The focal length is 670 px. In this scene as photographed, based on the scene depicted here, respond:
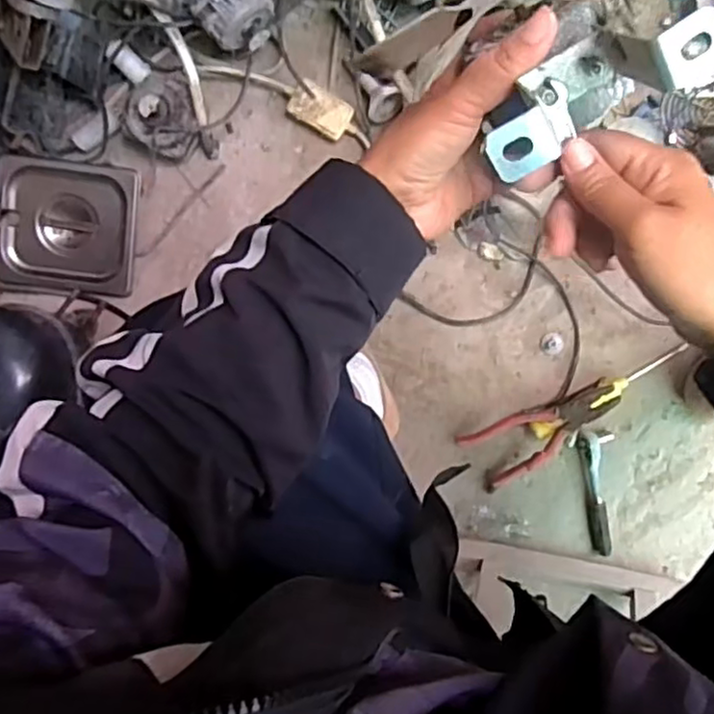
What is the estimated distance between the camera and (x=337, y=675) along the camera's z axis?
0.233m

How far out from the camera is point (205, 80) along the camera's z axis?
0.819 metres

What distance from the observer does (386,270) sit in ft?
1.143

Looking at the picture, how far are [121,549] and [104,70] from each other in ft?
2.211

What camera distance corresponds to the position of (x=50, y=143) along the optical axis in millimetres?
863

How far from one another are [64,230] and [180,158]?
0.172 metres

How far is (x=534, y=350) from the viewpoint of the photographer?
2.625 ft

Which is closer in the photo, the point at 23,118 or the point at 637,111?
the point at 637,111

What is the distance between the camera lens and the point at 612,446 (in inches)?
31.50

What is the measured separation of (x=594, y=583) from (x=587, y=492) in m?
0.101

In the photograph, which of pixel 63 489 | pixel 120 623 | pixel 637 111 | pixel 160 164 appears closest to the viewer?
pixel 120 623

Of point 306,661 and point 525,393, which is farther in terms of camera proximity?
point 525,393

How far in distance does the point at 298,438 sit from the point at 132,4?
0.646 metres

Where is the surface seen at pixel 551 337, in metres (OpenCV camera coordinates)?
(0.236, -0.025, 0.794)

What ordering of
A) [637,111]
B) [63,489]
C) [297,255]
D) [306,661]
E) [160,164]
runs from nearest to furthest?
[306,661] < [63,489] < [297,255] < [637,111] < [160,164]

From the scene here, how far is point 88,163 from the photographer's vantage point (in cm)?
82.8

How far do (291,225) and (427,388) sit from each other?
1.656 feet

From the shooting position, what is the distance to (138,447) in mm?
316

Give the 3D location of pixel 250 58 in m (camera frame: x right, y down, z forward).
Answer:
(-0.126, -0.359, 0.796)

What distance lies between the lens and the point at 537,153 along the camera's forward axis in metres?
0.275

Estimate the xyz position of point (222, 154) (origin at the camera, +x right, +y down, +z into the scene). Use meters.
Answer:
(-0.164, -0.252, 0.834)

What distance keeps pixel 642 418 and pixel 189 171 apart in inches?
24.68

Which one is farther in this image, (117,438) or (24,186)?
(24,186)
